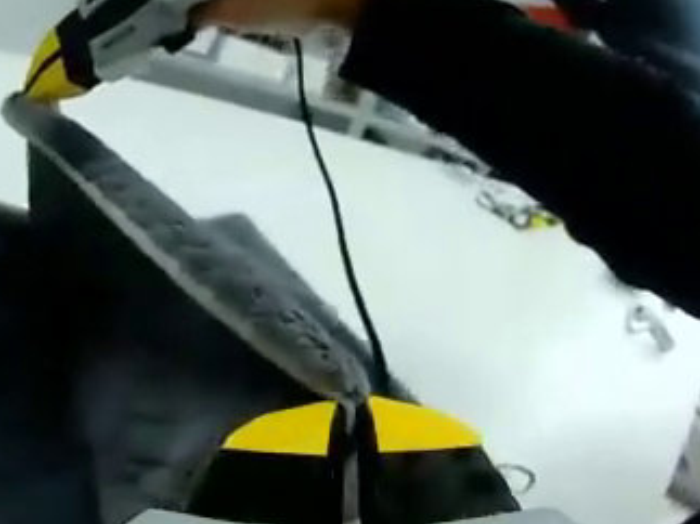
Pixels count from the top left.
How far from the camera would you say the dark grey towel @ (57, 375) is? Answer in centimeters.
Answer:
21.9 centimeters.
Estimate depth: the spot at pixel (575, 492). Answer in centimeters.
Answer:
30.1 centimeters.
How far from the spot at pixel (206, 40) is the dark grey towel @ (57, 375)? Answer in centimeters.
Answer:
238.3 centimeters.
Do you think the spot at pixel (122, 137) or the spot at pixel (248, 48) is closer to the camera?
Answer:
The spot at pixel (122, 137).
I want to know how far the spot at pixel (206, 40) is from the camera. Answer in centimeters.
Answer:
216.5 centimeters.
